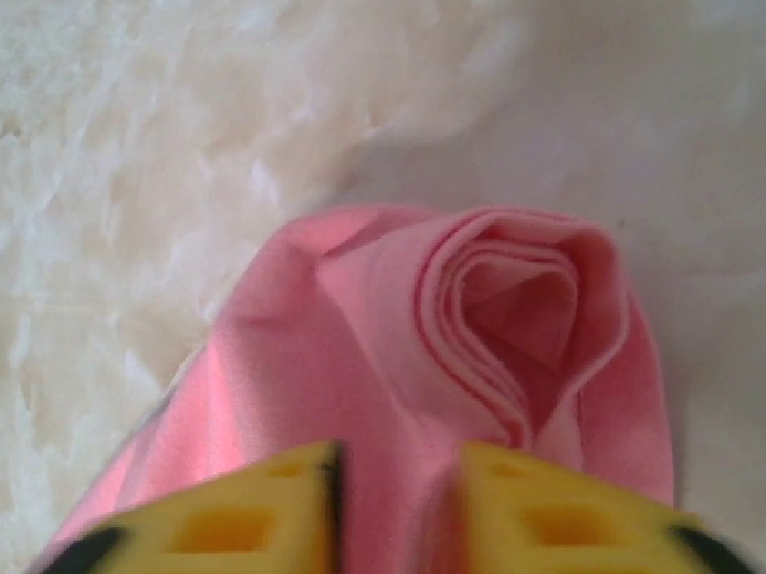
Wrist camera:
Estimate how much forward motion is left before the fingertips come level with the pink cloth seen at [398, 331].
1.3 cm
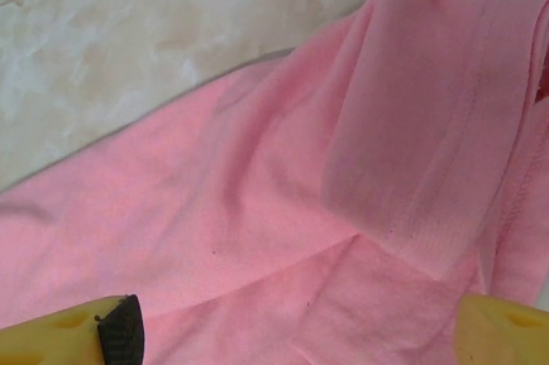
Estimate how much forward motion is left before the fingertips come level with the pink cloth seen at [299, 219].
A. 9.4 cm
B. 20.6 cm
A
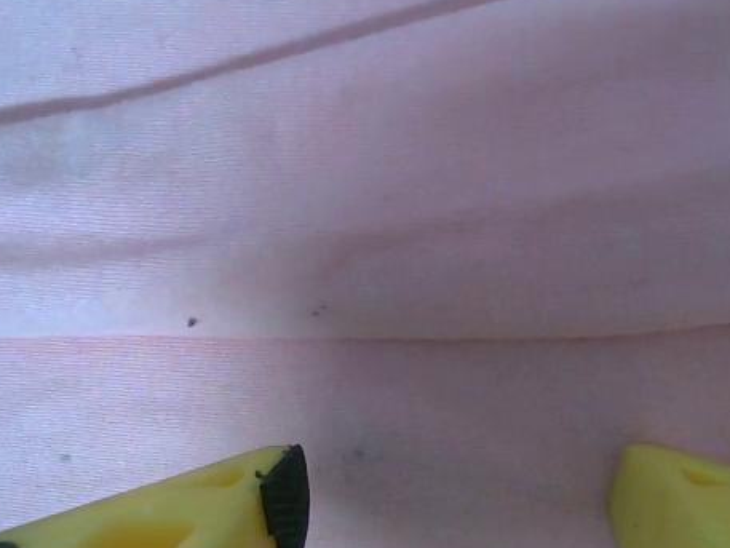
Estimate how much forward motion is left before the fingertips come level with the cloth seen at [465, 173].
2.3 cm
